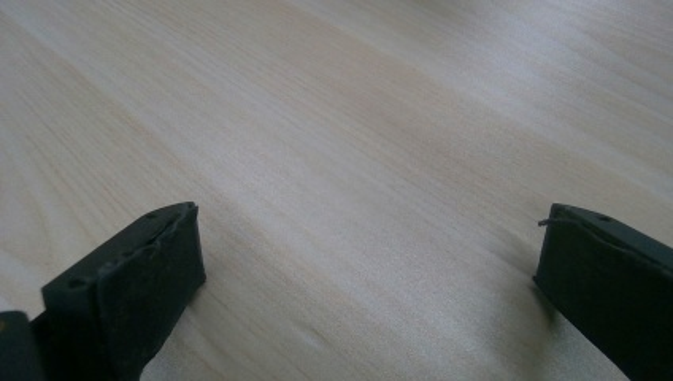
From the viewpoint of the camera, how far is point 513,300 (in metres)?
0.095

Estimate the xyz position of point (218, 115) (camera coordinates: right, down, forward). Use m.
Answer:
(-0.042, -0.027, 0.123)

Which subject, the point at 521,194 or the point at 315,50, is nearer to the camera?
the point at 521,194

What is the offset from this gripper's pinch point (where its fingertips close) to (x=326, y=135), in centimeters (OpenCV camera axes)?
(-1.2, -2.5, 0.7)

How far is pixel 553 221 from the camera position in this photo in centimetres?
7.6

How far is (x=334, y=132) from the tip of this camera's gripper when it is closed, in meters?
0.029

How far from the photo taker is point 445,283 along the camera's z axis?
9.7 centimetres

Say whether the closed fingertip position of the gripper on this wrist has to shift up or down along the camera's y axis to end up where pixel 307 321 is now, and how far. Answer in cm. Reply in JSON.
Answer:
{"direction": "down", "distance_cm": 2.9}

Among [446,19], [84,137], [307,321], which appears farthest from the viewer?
[446,19]

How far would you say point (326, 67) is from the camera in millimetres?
133

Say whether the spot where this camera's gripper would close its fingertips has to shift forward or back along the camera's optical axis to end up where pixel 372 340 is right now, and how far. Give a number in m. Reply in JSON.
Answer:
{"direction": "back", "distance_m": 0.022}

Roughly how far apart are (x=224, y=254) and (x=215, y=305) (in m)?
0.014

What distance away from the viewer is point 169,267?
6.8 centimetres

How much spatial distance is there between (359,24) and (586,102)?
0.092 meters

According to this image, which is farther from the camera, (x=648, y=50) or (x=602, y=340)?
(x=648, y=50)

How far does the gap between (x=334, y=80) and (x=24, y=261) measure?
113 mm

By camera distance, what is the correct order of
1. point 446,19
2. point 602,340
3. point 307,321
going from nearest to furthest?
point 602,340, point 307,321, point 446,19

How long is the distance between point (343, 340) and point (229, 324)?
0.101ft

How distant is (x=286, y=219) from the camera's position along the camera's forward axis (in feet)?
0.345

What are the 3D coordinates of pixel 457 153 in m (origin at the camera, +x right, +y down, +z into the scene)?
(0.041, -0.012, 0.116)

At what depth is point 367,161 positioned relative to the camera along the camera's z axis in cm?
11.5

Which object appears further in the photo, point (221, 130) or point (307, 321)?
point (221, 130)

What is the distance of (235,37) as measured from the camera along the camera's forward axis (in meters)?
0.141

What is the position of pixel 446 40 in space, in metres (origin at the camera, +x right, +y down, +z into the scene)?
(0.045, -0.061, 0.140)

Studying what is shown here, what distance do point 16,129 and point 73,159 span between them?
27mm

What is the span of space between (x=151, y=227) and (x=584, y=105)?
0.145m

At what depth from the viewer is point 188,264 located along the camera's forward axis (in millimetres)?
75
